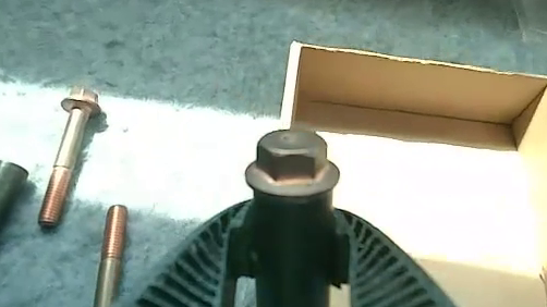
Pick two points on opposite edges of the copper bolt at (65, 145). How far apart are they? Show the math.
Physical size ≈ 7.1 cm
Endpoints: (38, 220), (87, 89)
Size in the image = √((87 - 38)² + (220 - 89)²) = 140 px
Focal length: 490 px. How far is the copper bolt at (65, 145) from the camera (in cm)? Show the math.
Distance = focal length · physical size / size in the image = 490 · 7.1 / 140 = 24.9 cm
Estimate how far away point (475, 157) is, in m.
0.289
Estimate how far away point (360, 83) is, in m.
0.279
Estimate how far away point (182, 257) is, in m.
0.099
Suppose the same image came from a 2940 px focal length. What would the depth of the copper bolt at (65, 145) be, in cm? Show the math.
Distance = focal length · physical size / size in the image = 2940 · 7.1 / 140 = 149.1 cm
